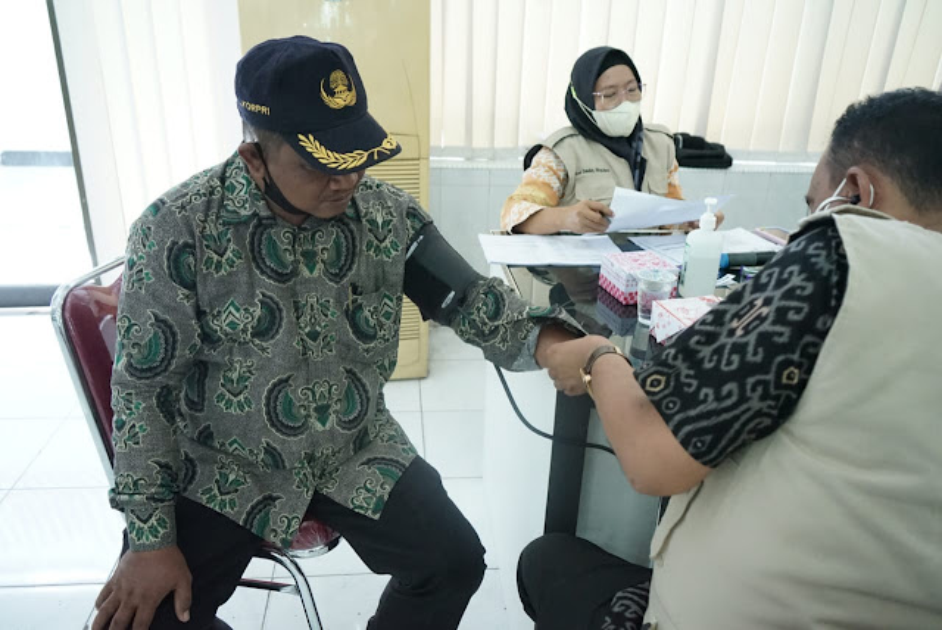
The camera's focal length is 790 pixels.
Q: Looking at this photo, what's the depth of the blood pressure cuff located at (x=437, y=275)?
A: 1.20 m.
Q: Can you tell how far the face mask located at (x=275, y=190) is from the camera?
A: 1.07 m.
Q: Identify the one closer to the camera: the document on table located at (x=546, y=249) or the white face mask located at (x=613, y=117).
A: The document on table.
